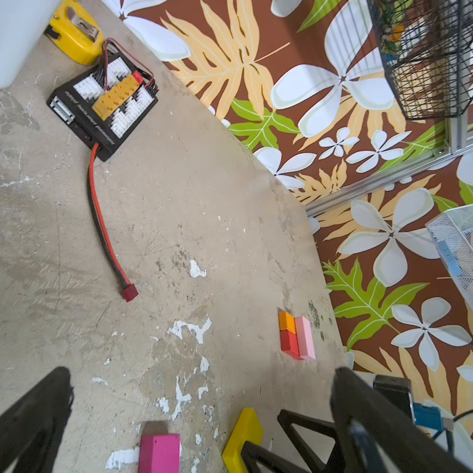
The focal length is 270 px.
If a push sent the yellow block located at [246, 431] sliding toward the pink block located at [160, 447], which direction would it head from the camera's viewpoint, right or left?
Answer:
Left.
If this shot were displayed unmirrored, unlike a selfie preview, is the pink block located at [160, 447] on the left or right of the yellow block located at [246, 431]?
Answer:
Left.
